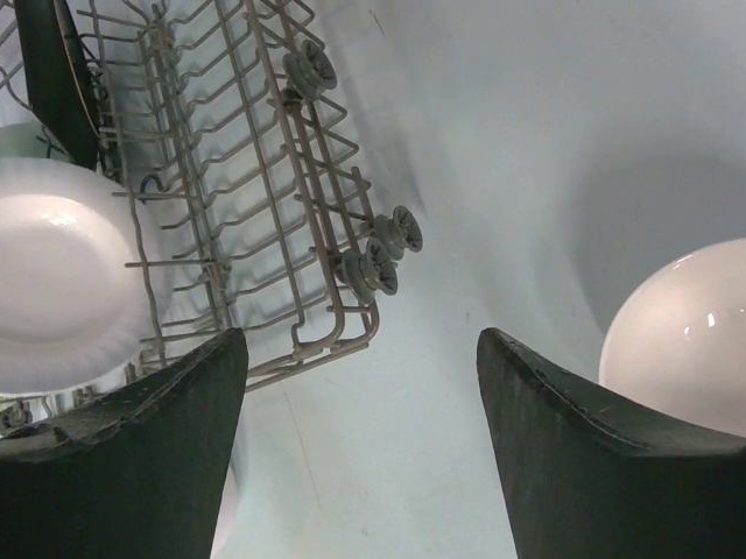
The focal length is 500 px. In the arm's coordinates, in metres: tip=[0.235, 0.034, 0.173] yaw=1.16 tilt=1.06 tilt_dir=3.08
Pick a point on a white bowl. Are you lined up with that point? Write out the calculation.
White bowl: pixel (726, 352)
Going straight down, the gripper lands at: (514, 329)
Error right in the picture ~ 0.103 m
Error up in the picture ~ -0.011 m
Picture right, in the arm's axes = (cos(yaw), sin(yaw)) = (cos(1.16), sin(1.16)) = (0.399, 0.917)
Picture up, in the arm's axes = (-sin(yaw), cos(yaw)) = (-0.917, 0.399)
Move = error right * picture right + error up * picture up = 0.103 * (0.399, 0.917) + (-0.011) * (-0.917, 0.399) = (0.051, 0.090) m
Target = tip + move = (0.235, 0.034) + (0.051, 0.090) = (0.286, 0.124) m
Length of the move = sqrt(0.051**2 + 0.090**2) = 0.103 m
Lined up (within 0.02 m)? 0.103 >= 0.02, so no
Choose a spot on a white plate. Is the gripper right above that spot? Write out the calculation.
White plate: pixel (19, 317)
Going straight down, the gripper lands at: (514, 329)
Error right in the picture ~ -0.296 m
Error up in the picture ~ 0.008 m
Picture right, in the arm's axes = (cos(yaw), sin(yaw)) = (cos(1.16), sin(1.16)) = (0.399, 0.917)
Picture up, in the arm's axes = (-sin(yaw), cos(yaw)) = (-0.917, 0.399)
Move = error right * picture right + error up * picture up = -0.296 * (0.399, 0.917) + 0.008 * (-0.917, 0.399) = (-0.125, -0.268) m
Target = tip + move = (0.235, 0.034) + (-0.125, -0.268) = (0.110, -0.234) m
Length of the move = sqrt((-0.125)**2 + (-0.268)**2) = 0.296 m
Lined up (within 0.02 m)? 0.296 >= 0.02, so no
